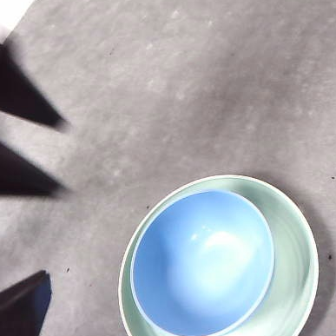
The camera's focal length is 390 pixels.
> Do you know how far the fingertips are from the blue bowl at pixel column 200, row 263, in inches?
11.0 in
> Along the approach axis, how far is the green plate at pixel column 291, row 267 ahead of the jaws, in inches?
8.1 in
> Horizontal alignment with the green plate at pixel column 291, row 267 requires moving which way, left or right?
right
